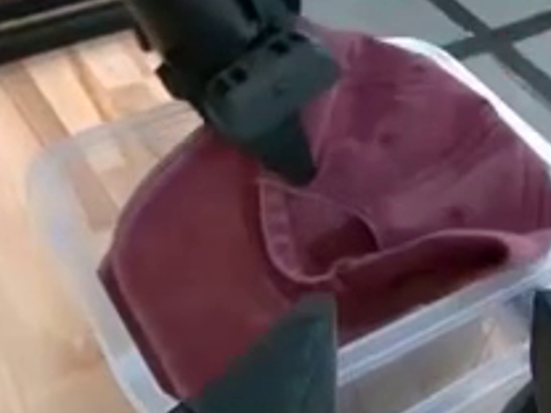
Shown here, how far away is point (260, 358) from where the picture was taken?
0.09 m

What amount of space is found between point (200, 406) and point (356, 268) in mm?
337

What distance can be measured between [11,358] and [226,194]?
0.658 feet

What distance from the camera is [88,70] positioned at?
73.0 cm

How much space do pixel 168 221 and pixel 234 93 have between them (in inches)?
3.86

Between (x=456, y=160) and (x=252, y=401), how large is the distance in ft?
1.29

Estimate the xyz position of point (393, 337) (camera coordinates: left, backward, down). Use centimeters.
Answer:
(-5.4, -38.7, 5.9)

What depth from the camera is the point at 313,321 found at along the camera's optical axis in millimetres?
98

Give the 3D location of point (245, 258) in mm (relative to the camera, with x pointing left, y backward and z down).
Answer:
(14, -425, 25)

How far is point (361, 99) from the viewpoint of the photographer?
461 mm

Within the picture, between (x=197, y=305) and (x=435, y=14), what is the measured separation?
201.1 cm

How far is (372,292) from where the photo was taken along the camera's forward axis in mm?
413

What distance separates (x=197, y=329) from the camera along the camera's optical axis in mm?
425

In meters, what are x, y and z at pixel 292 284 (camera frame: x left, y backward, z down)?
(-0.009, -0.417, 0.037)

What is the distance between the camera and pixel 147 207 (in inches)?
17.03

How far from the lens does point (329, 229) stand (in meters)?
0.44

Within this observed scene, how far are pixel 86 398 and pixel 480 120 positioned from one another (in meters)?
0.28

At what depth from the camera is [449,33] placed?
224.2 cm
